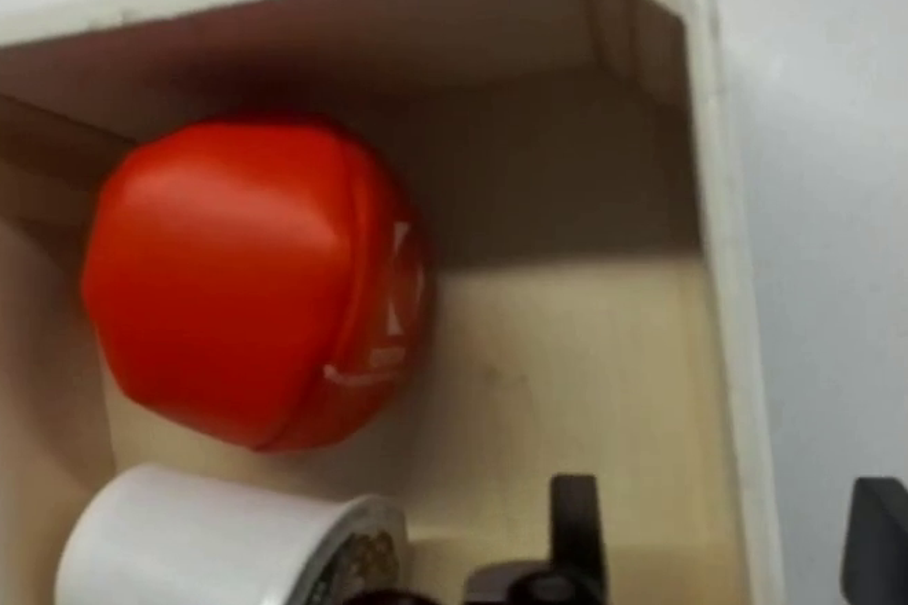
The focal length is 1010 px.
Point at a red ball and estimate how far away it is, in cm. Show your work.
Location: (240, 285)
Opposite edges: (257, 120), (257, 451)
Span in the image = 451 - 120 = 331 px
True span ≈ 5.2 cm
Distance from the camera = focal length × true span / span in the image = 1010 × 5.2 / 331 = 15.9 cm
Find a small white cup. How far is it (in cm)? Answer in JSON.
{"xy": [186, 575], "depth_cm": 16.0}
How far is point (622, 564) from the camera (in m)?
0.19
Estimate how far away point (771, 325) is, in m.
0.19
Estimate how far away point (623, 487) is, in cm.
19.2
